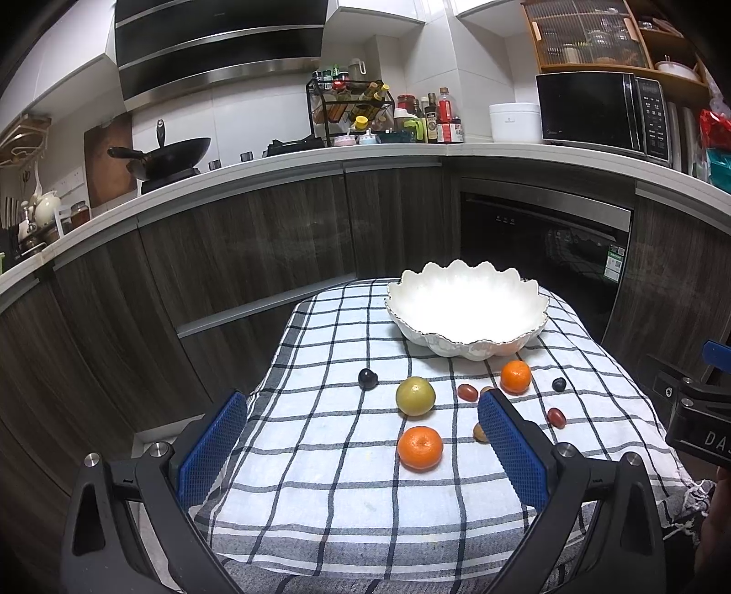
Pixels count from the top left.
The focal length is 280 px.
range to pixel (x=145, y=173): 607 mm
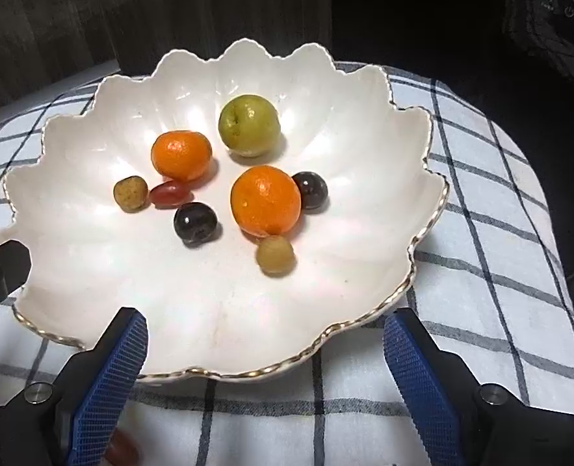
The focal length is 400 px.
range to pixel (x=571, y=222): 421 mm
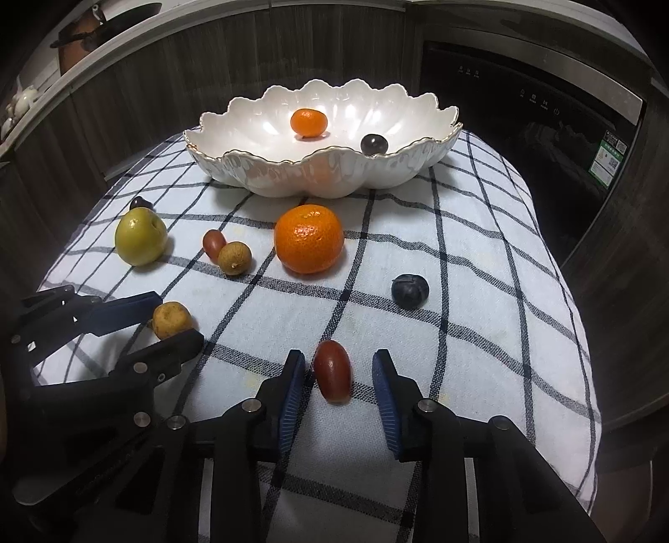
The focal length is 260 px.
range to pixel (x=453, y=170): 245 mm
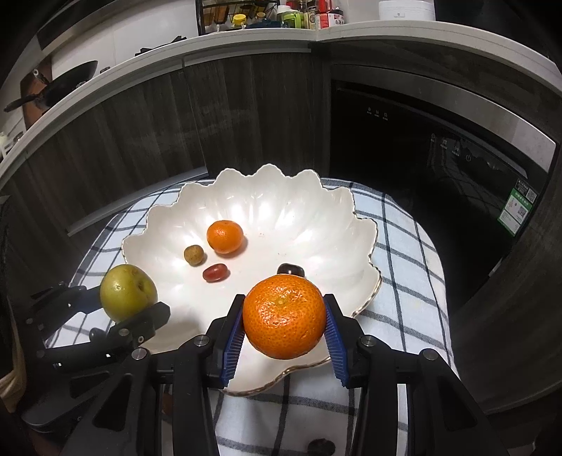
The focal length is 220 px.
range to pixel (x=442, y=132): 275 mm
